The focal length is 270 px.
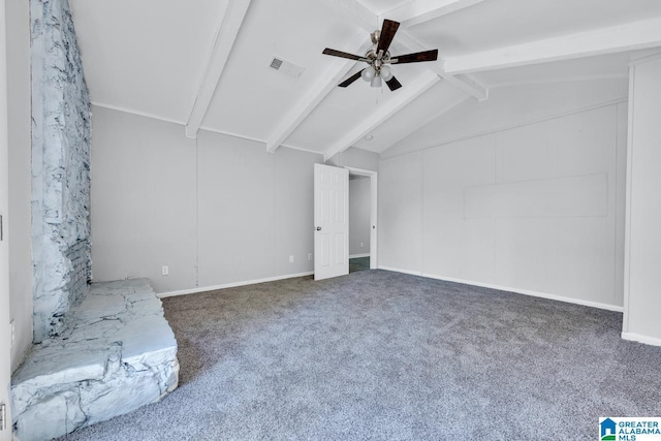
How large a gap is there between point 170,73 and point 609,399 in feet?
14.6

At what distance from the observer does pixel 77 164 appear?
2.52 metres

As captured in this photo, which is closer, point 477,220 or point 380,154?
point 477,220

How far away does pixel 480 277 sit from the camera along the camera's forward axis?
4258mm

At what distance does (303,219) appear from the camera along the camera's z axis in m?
5.01

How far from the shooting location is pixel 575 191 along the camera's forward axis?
134 inches

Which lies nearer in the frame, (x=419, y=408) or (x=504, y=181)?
(x=419, y=408)

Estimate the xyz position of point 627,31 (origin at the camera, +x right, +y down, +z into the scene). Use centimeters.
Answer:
(248, -158, 228)

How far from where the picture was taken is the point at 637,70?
2395 mm

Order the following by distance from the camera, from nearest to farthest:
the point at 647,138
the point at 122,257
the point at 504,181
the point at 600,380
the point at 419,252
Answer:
the point at 600,380, the point at 647,138, the point at 122,257, the point at 504,181, the point at 419,252

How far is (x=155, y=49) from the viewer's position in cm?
261

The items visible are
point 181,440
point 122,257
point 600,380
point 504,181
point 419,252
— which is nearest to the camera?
point 181,440

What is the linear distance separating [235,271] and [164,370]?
8.77 feet

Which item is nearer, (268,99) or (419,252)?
(268,99)

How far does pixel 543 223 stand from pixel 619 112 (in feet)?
4.76

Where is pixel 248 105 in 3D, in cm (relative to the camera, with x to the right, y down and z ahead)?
(-110, -153, 365)

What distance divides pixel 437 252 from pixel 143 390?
4.40 metres

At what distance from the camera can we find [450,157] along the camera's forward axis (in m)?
4.62

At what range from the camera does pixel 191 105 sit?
3471mm

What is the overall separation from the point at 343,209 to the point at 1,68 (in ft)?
14.2

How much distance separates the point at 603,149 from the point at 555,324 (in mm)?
2165

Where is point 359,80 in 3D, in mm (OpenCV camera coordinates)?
(387, -1846, 3594)

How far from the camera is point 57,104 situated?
1837 mm
